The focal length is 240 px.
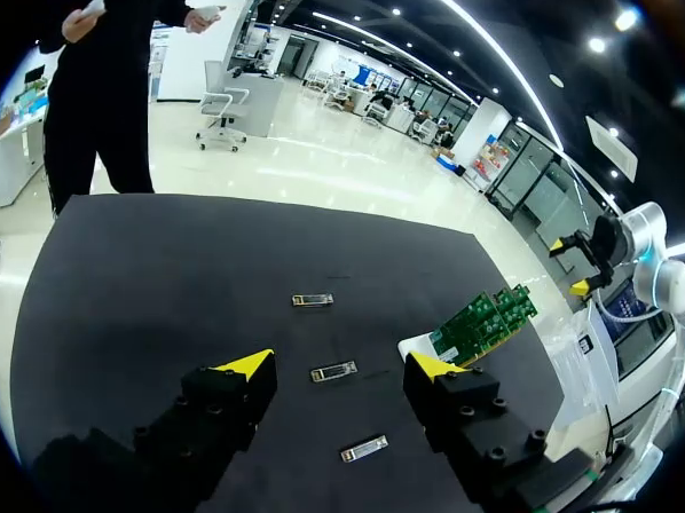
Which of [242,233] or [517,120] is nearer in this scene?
[242,233]

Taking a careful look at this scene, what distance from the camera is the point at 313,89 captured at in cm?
499.1

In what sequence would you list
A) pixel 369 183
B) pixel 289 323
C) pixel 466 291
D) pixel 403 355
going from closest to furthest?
pixel 289 323, pixel 403 355, pixel 466 291, pixel 369 183

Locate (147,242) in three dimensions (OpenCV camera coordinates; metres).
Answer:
(-0.296, -0.025, 0.277)

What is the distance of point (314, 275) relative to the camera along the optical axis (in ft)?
1.23

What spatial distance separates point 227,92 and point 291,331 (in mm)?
2797

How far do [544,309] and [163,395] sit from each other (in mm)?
4112

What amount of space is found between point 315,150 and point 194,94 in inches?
99.31

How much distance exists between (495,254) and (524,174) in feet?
11.03

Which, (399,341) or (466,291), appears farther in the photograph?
(466,291)

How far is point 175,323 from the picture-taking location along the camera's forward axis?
22.9 cm

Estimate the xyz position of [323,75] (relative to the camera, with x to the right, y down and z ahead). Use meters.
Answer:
(-0.487, -4.493, 4.710)

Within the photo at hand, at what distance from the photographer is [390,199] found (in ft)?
8.82

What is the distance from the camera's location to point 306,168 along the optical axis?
2.40m

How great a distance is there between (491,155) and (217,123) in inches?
233.96

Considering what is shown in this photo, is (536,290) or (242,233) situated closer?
(242,233)

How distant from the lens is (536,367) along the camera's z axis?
44.8 centimetres

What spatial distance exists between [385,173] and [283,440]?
3418 millimetres

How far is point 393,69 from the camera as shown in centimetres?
472.1

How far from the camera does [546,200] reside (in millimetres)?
3950

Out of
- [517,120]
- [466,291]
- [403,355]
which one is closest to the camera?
[403,355]

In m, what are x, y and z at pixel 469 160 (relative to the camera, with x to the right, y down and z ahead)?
(3.211, -2.478, 5.213)

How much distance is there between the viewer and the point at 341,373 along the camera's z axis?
276mm
